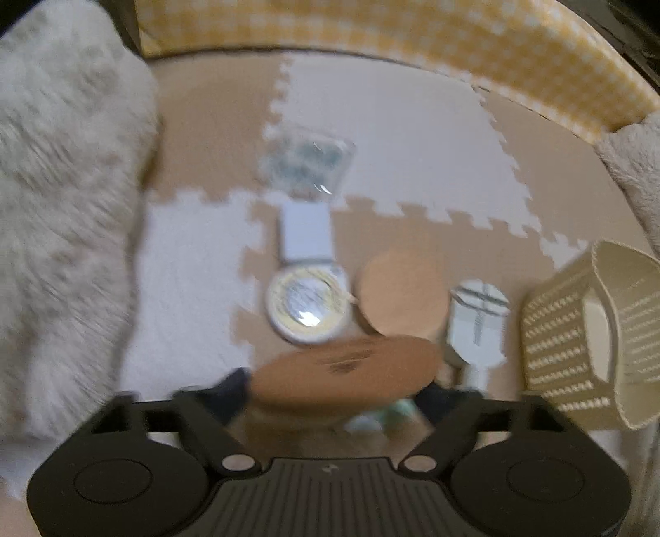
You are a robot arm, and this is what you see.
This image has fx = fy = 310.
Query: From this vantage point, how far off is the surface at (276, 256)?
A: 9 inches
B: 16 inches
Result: A
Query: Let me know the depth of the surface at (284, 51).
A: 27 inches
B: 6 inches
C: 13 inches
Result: C
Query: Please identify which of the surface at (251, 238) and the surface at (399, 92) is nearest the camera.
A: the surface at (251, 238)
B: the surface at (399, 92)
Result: A
